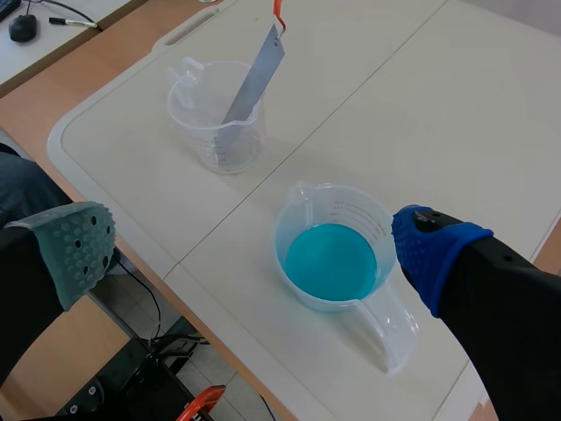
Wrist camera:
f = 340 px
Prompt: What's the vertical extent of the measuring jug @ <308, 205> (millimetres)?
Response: around 87 mm

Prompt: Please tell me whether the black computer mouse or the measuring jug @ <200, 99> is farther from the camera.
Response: the black computer mouse

